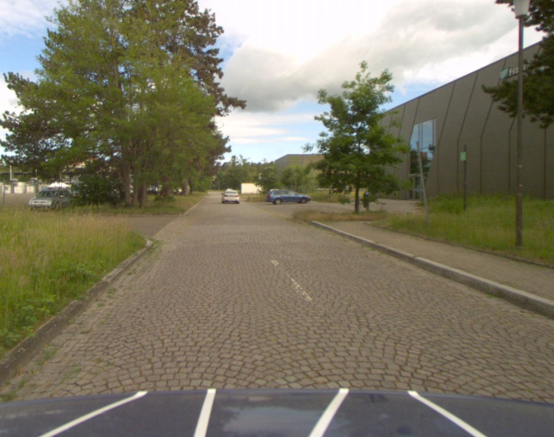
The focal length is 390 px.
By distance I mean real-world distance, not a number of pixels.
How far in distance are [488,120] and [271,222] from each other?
20048mm

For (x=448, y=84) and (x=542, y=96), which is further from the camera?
(x=448, y=84)

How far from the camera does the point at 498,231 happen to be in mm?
11811

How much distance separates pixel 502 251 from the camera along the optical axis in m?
9.59

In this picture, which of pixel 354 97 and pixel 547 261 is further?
pixel 354 97

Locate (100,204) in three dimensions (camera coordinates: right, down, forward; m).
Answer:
(-11.35, -0.87, 23.41)

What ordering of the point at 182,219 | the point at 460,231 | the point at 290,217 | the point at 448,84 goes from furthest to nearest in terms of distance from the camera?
the point at 448,84 > the point at 290,217 > the point at 182,219 > the point at 460,231

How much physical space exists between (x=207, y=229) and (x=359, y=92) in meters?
10.2

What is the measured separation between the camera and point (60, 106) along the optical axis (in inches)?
865

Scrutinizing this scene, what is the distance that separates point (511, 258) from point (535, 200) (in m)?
18.1

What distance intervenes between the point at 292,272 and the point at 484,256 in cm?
452

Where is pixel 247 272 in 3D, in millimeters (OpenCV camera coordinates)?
(-672, 1041, 7766)

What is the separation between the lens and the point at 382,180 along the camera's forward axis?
19.9 metres

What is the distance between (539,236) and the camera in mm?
11008

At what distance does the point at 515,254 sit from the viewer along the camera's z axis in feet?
30.0

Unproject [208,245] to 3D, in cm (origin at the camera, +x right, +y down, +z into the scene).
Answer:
(-208, 76, 1124)

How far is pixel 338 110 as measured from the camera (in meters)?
19.7

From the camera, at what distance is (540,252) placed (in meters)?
9.13

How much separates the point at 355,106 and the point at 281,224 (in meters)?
7.04

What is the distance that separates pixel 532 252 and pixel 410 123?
3437 centimetres

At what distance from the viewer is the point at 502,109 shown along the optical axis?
14.6 meters

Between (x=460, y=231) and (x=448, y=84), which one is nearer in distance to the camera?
(x=460, y=231)

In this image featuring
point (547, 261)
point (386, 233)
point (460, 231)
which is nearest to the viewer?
point (547, 261)
